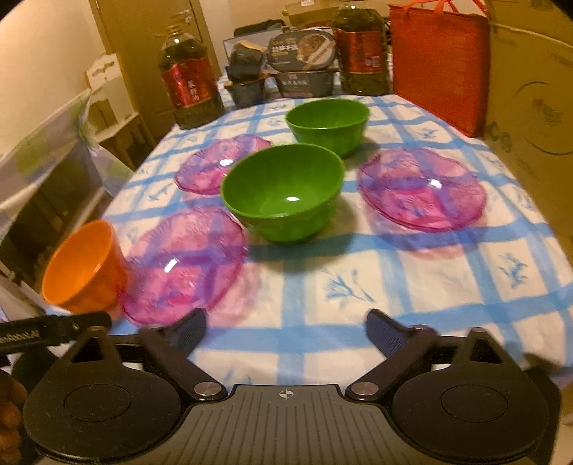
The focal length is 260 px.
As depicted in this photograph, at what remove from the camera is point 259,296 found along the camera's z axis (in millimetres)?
293

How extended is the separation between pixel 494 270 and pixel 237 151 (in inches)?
18.61

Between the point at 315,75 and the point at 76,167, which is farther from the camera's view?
the point at 76,167

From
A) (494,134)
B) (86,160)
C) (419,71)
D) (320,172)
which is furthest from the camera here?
(86,160)

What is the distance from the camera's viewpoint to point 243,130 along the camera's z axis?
1.991 feet

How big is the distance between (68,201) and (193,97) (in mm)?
990

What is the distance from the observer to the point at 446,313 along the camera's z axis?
22.7 cm

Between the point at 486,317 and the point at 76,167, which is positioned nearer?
the point at 486,317

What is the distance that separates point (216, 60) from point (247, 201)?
1.92 meters

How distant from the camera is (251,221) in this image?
0.903 ft

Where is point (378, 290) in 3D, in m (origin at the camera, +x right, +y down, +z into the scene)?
(0.097, 0.045, 0.267)

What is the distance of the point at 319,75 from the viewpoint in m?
0.63

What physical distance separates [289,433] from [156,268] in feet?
1.17

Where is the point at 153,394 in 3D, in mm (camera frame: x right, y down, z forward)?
(-31, 34, 50)

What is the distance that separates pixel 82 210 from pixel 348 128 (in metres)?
1.03

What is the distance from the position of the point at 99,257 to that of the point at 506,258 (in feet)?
1.91

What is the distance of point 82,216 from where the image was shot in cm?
81.4

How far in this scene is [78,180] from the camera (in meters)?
0.94

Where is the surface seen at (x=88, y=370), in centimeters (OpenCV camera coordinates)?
(-5.4, 3.3, 5.3)

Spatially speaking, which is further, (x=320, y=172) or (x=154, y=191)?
(x=154, y=191)

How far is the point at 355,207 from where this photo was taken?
356mm

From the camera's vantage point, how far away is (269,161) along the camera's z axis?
1.176 feet

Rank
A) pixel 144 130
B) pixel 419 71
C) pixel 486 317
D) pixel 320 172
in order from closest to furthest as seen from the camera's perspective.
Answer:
pixel 486 317
pixel 320 172
pixel 419 71
pixel 144 130
